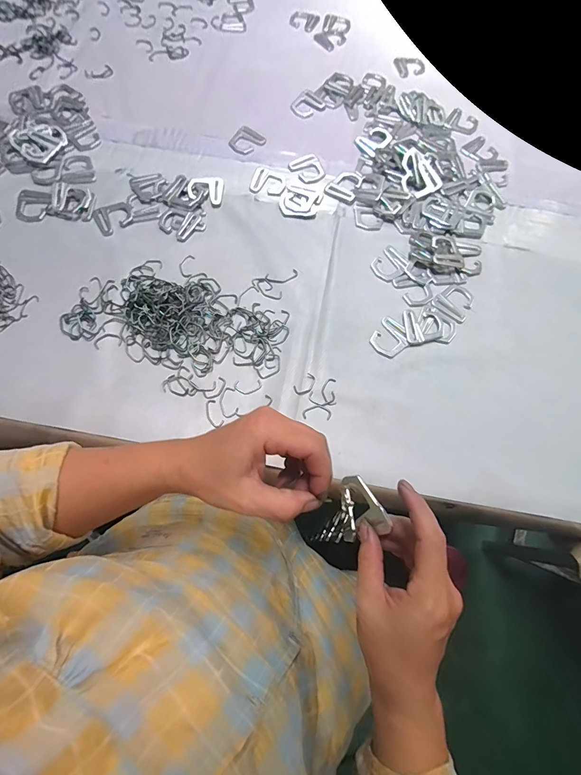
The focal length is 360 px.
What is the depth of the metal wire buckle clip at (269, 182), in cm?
54.3
